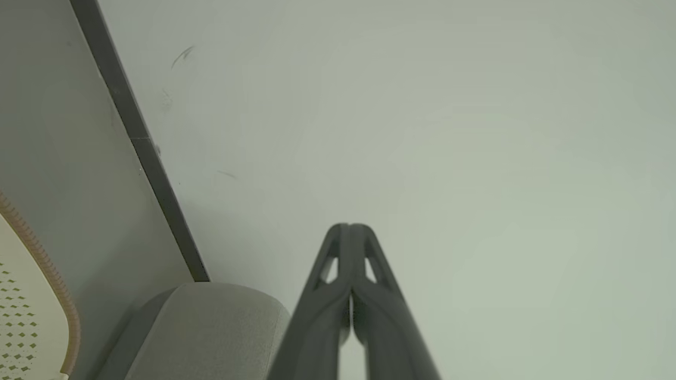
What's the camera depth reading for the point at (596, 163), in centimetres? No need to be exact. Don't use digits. forty-six centimetres
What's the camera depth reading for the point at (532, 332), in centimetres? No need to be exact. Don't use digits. sixty-one centimetres
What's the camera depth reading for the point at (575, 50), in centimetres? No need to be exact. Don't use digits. forty-one centimetres
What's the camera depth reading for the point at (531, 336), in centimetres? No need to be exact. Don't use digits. sixty-one centimetres
